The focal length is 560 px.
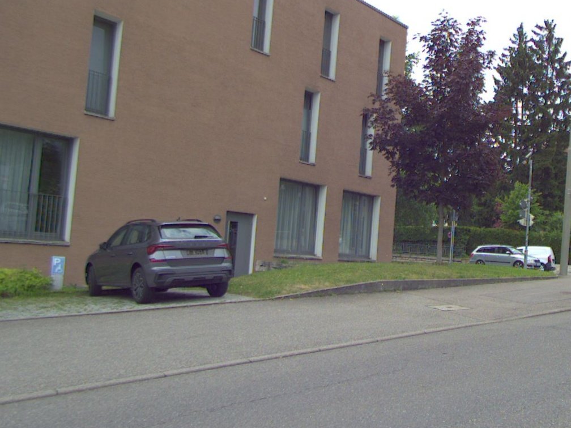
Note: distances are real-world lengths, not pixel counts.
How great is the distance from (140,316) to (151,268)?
5.31ft

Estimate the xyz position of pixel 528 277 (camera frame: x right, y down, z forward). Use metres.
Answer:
(6.66, 1.69, 14.50)

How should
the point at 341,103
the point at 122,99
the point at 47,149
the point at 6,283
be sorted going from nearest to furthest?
1. the point at 6,283
2. the point at 122,99
3. the point at 47,149
4. the point at 341,103

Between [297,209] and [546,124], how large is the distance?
135 feet

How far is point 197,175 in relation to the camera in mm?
17463

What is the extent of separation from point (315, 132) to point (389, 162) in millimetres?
3066

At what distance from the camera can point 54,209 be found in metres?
17.4

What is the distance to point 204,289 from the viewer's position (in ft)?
40.4

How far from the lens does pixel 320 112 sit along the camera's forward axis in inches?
815

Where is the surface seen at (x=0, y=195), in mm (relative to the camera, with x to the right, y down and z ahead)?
(-6737, -424, 14755)

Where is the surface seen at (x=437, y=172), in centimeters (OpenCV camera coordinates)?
(479, -124, 1710)

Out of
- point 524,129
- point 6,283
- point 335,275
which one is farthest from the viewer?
point 524,129

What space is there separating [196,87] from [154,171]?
280 centimetres

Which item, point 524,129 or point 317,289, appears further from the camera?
point 524,129

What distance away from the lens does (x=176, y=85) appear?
17025 millimetres

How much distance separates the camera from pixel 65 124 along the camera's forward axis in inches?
593

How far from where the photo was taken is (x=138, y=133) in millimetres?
16310

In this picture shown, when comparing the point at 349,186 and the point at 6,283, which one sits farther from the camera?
the point at 349,186

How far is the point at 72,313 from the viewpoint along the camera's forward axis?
9188 mm

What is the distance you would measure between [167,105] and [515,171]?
42956 millimetres

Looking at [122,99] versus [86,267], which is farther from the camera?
[122,99]

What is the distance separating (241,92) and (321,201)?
16.1ft

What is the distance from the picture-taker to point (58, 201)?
1539 centimetres
